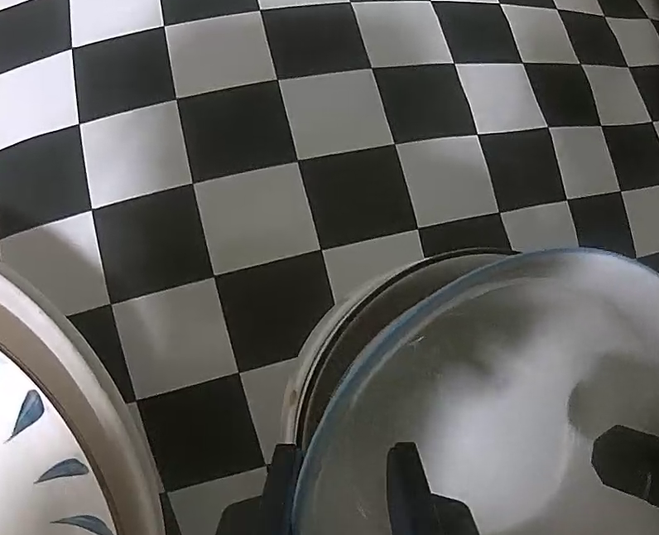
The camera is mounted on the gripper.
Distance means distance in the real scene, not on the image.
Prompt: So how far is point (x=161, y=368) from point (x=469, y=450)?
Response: 0.118 m

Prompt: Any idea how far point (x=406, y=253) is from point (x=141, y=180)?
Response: 0.114 m

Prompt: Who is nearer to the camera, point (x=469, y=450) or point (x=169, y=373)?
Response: Point (x=469, y=450)

